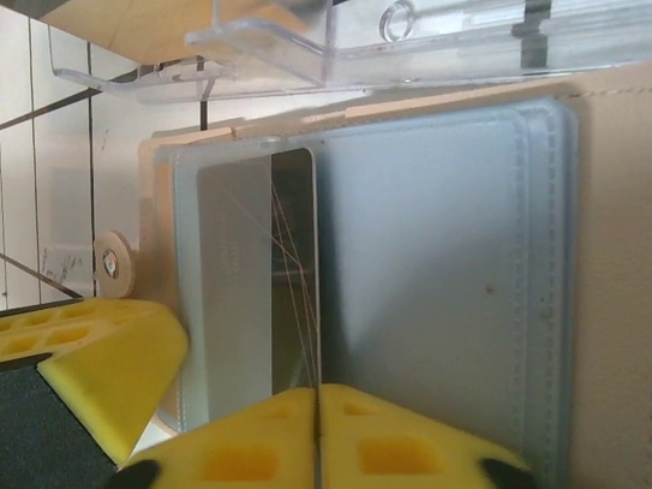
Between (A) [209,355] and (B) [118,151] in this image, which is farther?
(B) [118,151]

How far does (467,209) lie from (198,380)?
0.097m

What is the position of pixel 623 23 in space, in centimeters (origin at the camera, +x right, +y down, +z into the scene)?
(4.1, -3.1, 6.6)

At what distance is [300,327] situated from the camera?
9.9 centimetres

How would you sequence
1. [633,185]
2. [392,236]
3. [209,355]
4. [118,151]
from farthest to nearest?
1. [118,151]
2. [209,355]
3. [392,236]
4. [633,185]

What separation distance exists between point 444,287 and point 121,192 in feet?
0.511

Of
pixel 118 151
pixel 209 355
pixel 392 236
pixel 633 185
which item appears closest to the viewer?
pixel 633 185

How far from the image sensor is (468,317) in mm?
76

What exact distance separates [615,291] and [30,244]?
0.332 meters

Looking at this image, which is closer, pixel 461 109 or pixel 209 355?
pixel 461 109

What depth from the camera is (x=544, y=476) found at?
0.239 feet

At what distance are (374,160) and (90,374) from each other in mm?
87

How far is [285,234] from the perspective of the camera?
0.100 meters

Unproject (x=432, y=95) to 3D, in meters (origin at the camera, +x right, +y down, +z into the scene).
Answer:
(0.020, -0.027, 0.087)

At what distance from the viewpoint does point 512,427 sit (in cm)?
7.4

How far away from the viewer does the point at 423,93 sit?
0.089 metres

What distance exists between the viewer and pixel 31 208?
29.4cm

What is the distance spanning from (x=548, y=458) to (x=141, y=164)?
0.160 metres

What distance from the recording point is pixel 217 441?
0.070 metres

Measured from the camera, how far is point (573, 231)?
0.067 meters

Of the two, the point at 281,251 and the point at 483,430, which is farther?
the point at 281,251

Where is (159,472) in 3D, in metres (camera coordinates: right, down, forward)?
(-0.022, 0.029, 0.061)

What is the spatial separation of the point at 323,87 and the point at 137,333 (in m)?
0.081
